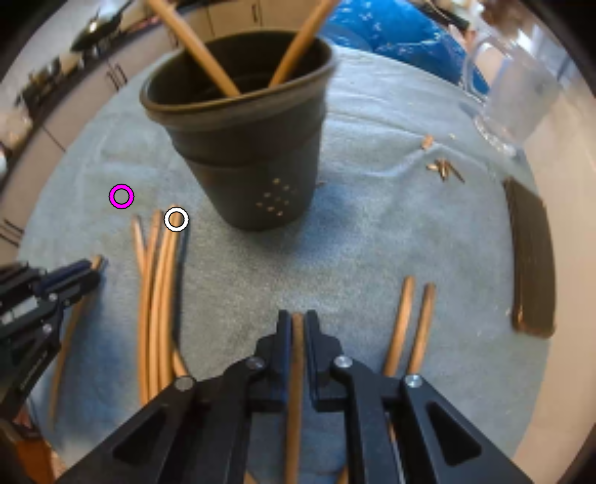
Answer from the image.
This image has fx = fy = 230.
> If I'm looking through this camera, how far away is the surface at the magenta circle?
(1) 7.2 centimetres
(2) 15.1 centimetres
2
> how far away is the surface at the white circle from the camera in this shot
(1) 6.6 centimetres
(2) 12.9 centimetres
2
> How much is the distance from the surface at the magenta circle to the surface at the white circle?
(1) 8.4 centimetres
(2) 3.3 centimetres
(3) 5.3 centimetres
1
